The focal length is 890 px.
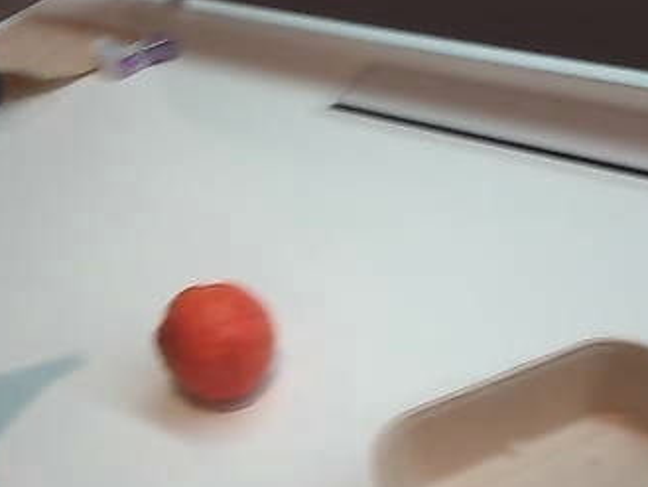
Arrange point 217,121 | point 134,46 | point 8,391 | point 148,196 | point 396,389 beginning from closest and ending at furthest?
1. point 396,389
2. point 8,391
3. point 148,196
4. point 217,121
5. point 134,46

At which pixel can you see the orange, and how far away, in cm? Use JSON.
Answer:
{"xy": [217, 340], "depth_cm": 53.9}

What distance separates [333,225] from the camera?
72.0cm

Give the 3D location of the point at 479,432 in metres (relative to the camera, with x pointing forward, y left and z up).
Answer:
(0.503, -0.089, -0.108)

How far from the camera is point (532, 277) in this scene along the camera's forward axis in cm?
64.1

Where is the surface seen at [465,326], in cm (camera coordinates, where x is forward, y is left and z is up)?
(60.8, -9.7, -5.7)

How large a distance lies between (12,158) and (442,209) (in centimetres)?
42.4

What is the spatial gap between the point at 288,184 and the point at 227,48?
299mm

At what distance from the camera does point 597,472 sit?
0.496 meters

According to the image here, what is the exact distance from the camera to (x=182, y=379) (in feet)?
1.829

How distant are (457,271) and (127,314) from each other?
24.6 cm

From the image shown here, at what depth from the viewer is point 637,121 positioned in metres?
0.788

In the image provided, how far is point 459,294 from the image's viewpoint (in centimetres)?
63.5

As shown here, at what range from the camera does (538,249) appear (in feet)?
2.181

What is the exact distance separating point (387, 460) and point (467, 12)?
0.534 meters

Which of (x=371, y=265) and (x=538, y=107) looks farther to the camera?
(x=538, y=107)

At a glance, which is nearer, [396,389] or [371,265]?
[396,389]

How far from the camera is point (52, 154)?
869 millimetres
